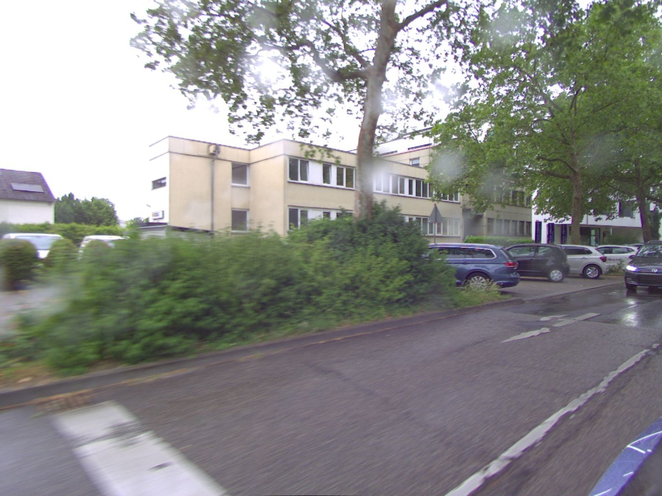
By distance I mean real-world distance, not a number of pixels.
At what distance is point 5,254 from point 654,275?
64.0 ft

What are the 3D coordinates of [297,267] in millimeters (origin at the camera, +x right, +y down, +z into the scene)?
(-609, 337, 7371)

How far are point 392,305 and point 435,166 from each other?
45.4ft

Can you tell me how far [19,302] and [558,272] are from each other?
55.7ft

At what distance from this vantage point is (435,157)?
20.5m

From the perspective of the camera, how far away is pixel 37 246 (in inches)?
482

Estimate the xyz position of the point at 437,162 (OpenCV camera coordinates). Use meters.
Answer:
(5.24, -4.07, 20.55)

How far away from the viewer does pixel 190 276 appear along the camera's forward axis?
21.3ft

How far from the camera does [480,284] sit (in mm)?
10807

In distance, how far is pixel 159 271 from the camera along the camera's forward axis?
5503 millimetres

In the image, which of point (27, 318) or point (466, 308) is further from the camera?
point (466, 308)

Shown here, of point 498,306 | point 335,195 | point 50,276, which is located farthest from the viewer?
point 335,195

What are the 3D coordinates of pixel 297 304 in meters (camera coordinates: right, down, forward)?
(-0.56, 0.89, 6.73)

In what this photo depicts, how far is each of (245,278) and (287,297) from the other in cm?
76

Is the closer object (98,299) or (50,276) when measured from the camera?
(98,299)

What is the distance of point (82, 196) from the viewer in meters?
73.0

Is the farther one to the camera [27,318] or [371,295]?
[371,295]

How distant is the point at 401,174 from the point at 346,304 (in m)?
23.9

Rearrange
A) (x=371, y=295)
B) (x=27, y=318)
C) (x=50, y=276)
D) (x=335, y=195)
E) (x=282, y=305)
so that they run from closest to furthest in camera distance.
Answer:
(x=27, y=318) → (x=50, y=276) → (x=282, y=305) → (x=371, y=295) → (x=335, y=195)

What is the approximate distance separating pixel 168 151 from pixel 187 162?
1.17m

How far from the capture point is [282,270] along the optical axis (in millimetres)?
6850

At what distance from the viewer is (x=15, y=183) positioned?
45544 mm

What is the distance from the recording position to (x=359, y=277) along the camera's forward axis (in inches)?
331
